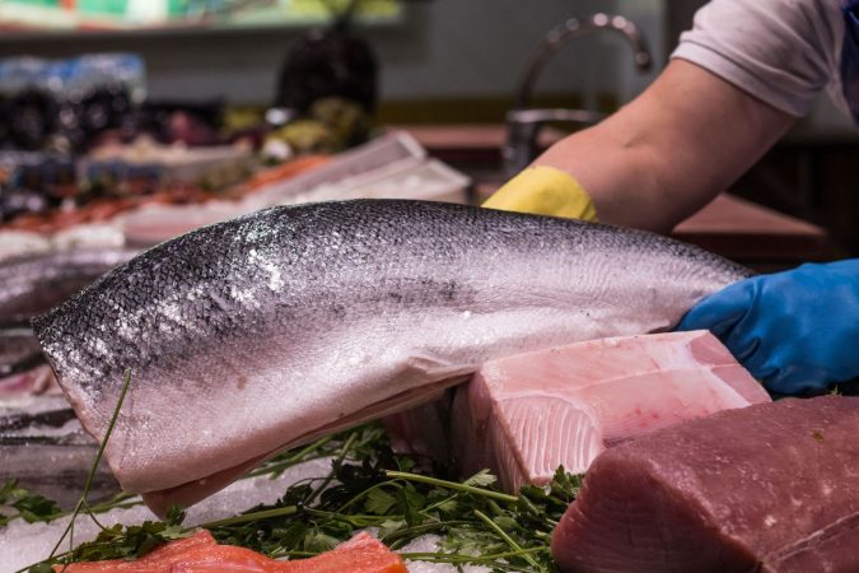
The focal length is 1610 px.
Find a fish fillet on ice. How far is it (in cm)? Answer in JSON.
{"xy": [340, 322], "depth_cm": 113.8}
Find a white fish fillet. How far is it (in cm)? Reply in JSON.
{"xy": [591, 400], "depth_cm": 111.6}
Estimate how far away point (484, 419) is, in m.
1.133
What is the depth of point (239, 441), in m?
1.114
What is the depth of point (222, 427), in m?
1.113
